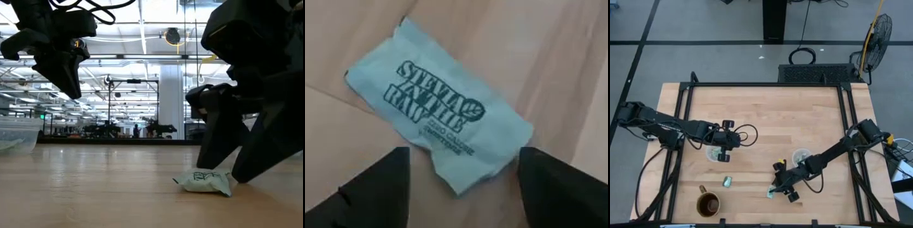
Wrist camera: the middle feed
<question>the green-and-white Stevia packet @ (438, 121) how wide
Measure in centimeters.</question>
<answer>3.2 centimeters.</answer>
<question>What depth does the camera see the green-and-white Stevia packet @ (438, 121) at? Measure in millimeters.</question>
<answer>114 millimeters.</answer>
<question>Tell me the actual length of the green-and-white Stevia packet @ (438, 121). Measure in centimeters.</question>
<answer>5.9 centimeters.</answer>
